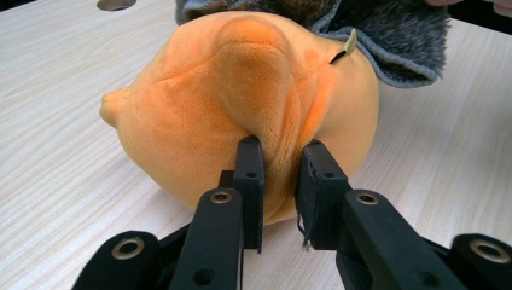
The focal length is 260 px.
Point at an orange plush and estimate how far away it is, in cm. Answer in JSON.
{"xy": [240, 80], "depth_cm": 8.9}
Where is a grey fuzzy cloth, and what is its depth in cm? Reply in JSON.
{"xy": [400, 27], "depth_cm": 14.7}
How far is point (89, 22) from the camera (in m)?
0.31
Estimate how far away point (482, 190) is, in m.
0.18
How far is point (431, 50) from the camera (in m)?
0.15
